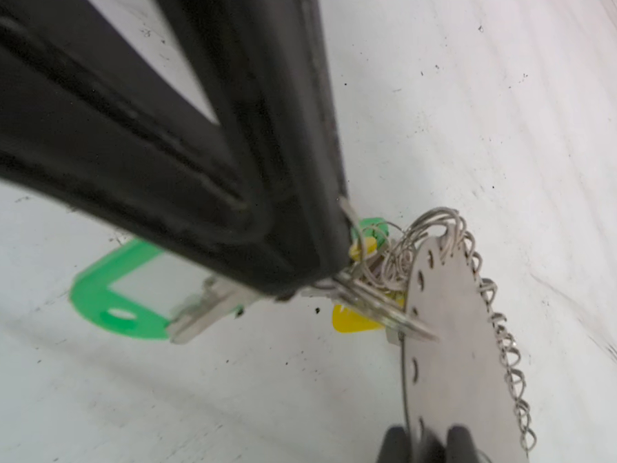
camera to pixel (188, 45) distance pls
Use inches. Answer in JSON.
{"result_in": 1.8}
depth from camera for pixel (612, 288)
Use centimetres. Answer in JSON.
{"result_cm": 33.6}
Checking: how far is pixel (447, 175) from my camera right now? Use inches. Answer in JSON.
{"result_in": 10.8}
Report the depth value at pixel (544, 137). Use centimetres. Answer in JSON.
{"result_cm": 31.4}
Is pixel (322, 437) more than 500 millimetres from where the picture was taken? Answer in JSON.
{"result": false}
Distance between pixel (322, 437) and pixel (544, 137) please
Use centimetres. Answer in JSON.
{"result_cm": 24.3}
